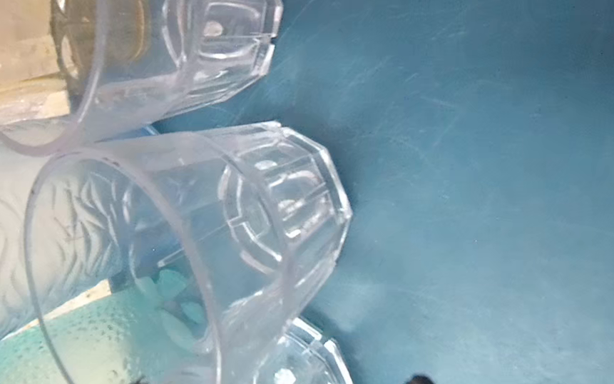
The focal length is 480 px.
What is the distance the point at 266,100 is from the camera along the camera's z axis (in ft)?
0.65

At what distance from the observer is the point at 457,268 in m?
0.18

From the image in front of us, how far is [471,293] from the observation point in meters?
0.18

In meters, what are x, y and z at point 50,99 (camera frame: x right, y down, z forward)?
(-0.092, -0.031, 0.164)

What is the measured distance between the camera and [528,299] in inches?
6.56

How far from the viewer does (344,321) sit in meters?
0.21

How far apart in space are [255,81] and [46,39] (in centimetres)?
8.2

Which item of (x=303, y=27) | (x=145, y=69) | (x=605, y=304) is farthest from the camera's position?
(x=303, y=27)

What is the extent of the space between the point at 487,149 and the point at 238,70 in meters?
0.09

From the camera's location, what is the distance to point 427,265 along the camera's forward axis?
18.2cm

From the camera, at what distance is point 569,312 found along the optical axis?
6.36 inches

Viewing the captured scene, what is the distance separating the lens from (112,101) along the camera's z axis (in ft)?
0.42

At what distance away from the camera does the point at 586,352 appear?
0.532 ft

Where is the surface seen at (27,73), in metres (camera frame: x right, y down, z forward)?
(-0.100, -0.040, 0.162)

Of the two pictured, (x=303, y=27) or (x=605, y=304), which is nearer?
(x=605, y=304)

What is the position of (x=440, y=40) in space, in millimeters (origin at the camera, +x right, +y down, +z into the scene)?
(43, -48, 157)

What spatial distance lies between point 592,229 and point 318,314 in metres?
0.11

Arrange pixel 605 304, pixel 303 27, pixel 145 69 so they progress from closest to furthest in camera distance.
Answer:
pixel 145 69, pixel 605 304, pixel 303 27

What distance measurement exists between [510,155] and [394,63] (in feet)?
0.15

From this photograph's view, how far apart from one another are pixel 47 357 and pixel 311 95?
14.4 centimetres

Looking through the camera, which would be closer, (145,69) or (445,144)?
(145,69)

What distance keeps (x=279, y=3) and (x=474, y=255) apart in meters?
0.11
